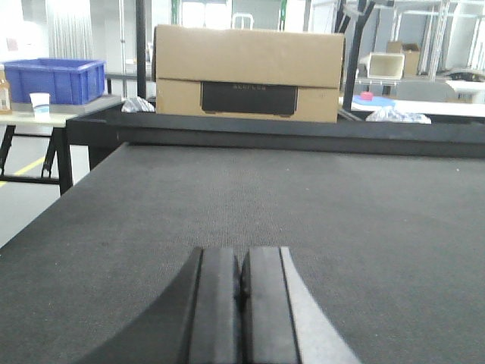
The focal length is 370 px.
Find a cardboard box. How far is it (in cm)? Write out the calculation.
Pixel: (231, 72)
Opposite edges: (155, 69), (340, 78)
Apparent span = √((340 - 155)² + (78 - 69)²) = 185 px
True span ≈ 46.0 cm
Distance from the camera = focal length · true span / apparent span = 370 · 46.0 / 185 = 92.0 cm
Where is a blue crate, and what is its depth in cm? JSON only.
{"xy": [73, 81], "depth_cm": 136.3}
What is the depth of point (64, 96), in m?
1.368
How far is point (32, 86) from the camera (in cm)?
134.0
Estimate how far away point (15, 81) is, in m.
1.322
